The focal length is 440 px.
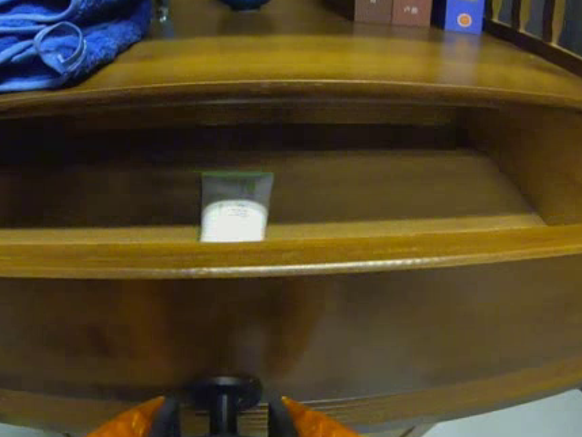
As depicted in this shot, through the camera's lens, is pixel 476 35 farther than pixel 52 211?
Yes

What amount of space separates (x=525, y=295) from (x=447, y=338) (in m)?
0.03

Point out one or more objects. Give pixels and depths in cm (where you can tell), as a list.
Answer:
- wooden drawer [231, 314]: 11.6 cm
- countertop [299, 63]: 23.9 cm
- white tube [234, 206]

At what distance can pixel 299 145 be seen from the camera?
386 mm

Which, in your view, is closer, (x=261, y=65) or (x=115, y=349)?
(x=115, y=349)

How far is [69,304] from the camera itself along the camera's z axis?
10.8cm

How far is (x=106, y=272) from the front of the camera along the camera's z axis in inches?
4.09

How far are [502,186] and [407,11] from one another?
192 mm

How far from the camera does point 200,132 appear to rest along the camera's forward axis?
401mm

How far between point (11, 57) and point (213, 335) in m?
0.19

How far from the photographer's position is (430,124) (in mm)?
436

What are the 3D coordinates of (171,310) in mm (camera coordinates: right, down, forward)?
(-31, 28, 113)

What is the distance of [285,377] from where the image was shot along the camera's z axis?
13.7 centimetres

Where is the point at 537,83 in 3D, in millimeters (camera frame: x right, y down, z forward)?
(162, -98, 242)

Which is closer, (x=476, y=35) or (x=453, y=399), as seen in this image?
(x=453, y=399)

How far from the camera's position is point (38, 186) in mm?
322

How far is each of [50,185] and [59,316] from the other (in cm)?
25.8

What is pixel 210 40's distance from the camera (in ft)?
0.93
